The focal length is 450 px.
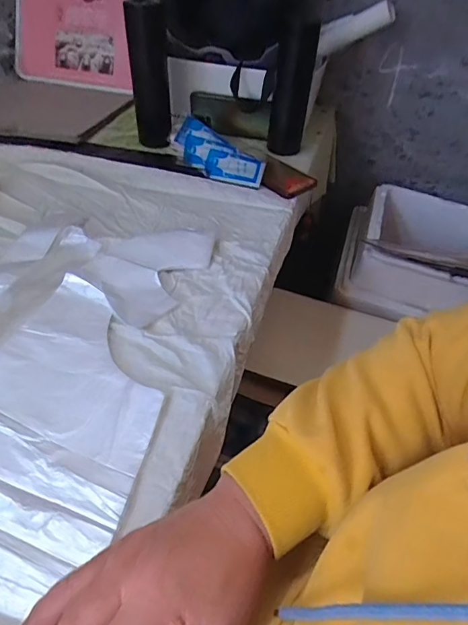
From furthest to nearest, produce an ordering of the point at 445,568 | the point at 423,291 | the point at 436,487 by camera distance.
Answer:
the point at 423,291 → the point at 436,487 → the point at 445,568

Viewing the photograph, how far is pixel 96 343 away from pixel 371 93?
69.2cm

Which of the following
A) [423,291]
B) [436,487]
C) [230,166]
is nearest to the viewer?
[436,487]

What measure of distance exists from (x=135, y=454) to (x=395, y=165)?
33.77 inches

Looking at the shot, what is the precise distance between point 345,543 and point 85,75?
1019 millimetres

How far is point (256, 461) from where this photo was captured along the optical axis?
1.046 ft

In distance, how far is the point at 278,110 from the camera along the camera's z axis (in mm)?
778

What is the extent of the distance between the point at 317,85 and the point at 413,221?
1.165ft

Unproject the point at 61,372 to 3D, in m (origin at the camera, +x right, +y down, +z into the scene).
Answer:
(-0.176, 0.061, 0.460)

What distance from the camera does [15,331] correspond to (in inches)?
19.39

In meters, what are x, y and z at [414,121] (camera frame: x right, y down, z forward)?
(0.353, -0.373, 0.885)

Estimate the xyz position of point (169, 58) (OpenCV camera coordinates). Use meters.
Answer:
(-0.106, -0.416, 0.743)

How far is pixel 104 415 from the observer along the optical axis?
0.43m

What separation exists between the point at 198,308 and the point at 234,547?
29.8 centimetres

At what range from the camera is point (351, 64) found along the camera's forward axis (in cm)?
76.2

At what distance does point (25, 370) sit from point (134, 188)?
1.159ft

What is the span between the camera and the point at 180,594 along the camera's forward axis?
25.6 cm

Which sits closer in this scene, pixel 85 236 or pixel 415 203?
pixel 85 236

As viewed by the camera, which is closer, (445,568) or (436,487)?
(445,568)

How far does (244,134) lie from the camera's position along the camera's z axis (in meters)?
0.82

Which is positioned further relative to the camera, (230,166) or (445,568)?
(230,166)

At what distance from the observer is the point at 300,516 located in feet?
0.98

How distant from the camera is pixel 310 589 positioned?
265mm
